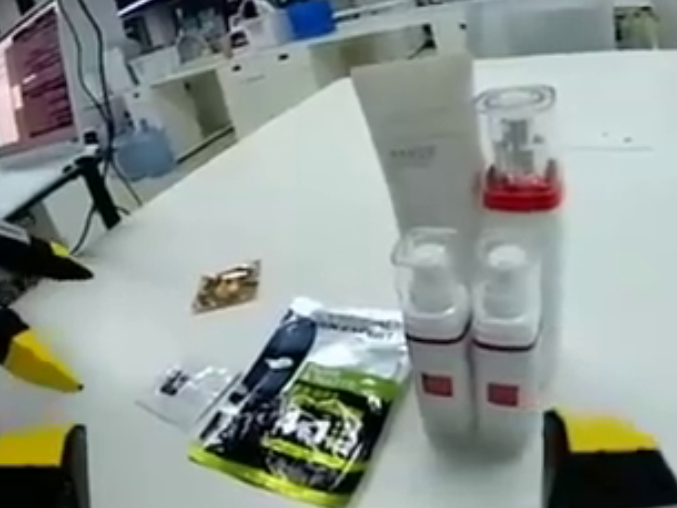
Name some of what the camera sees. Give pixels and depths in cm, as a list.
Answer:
- red collar [516,189]: 19.6 cm
- white tube [418,145]: 21.7 cm

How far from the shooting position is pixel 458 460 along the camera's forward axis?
0.743ft

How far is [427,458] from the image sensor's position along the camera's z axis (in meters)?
0.234

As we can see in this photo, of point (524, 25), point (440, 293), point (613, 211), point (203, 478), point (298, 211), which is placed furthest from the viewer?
point (524, 25)

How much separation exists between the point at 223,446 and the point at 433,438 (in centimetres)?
12.9

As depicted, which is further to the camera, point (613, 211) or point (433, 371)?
point (613, 211)

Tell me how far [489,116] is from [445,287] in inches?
3.07

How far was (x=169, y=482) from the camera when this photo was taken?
0.830 ft

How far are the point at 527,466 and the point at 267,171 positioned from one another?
58.4 cm

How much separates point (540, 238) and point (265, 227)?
0.382 meters

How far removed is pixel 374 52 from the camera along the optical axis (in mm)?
3158

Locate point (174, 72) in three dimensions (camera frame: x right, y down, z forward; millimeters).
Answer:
(-1296, -1432, 3329)

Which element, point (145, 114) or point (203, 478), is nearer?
point (203, 478)

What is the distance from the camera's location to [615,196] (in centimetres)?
39.2

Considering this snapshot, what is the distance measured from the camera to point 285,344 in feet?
1.114

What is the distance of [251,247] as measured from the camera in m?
0.500

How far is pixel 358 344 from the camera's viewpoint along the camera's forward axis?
1.059ft

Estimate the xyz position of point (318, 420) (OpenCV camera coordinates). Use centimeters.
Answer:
(-1.1, 10.1, 27.1)
